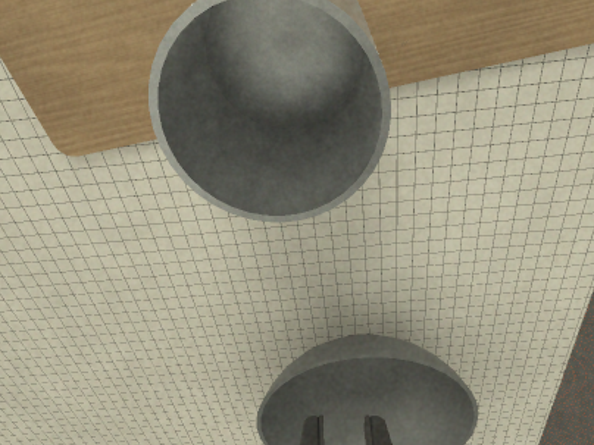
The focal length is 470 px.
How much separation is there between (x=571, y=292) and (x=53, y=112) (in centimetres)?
33.9

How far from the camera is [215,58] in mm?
235

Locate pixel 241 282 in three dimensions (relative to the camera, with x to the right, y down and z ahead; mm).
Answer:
(-37, 42, 319)

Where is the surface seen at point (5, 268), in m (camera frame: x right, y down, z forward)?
(-0.194, 0.031, 0.319)

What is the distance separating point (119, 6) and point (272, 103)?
0.08m

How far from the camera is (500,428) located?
40.5 centimetres

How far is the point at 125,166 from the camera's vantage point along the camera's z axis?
0.902ft

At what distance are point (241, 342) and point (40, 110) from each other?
199 millimetres

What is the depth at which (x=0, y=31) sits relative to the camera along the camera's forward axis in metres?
0.24

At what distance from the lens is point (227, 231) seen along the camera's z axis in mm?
297

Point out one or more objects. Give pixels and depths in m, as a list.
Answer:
- mug [271, 87]: 0.241 m
- bowl [372, 388]: 0.372 m

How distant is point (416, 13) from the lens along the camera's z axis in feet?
0.74

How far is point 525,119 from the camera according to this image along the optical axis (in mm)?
251

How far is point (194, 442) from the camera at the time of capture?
1.412 ft
